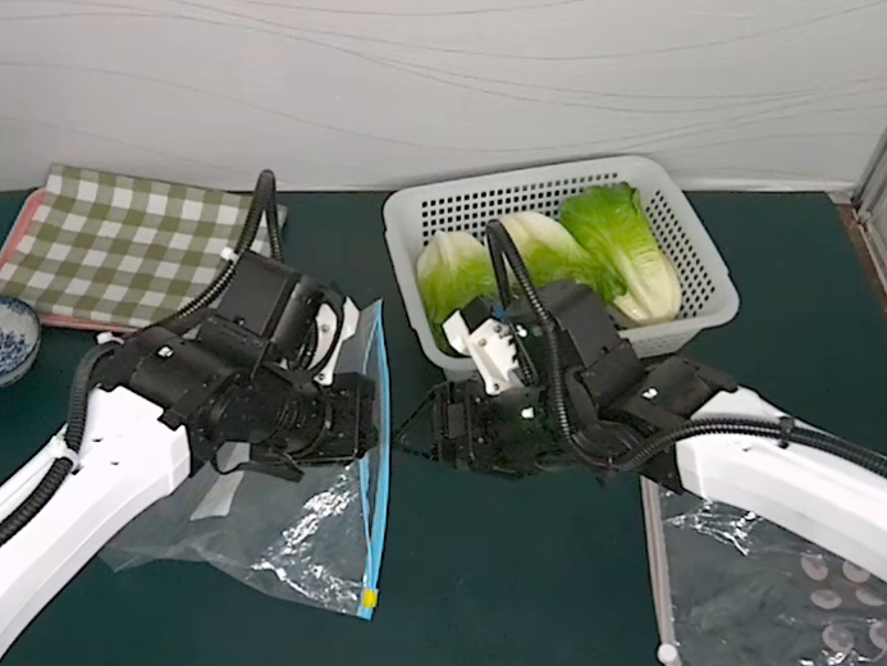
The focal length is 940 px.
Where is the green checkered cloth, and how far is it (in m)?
(104, 249), 1.176 m
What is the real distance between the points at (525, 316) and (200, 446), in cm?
23.9
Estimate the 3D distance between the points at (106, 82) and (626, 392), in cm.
76.7
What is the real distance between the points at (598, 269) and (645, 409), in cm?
43.5
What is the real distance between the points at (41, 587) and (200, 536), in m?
0.359
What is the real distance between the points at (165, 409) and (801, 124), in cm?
95.3
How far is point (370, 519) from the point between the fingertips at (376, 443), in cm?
6.3
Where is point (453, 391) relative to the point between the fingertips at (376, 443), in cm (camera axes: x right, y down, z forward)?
6.1, -5.1, -5.9
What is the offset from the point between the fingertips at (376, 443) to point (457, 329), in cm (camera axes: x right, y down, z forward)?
6.9, -9.7, 0.1
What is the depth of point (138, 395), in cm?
54.6
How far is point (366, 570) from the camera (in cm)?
76.5
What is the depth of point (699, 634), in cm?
88.2
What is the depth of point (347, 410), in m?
0.701
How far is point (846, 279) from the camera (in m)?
1.174
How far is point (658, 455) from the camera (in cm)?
60.3
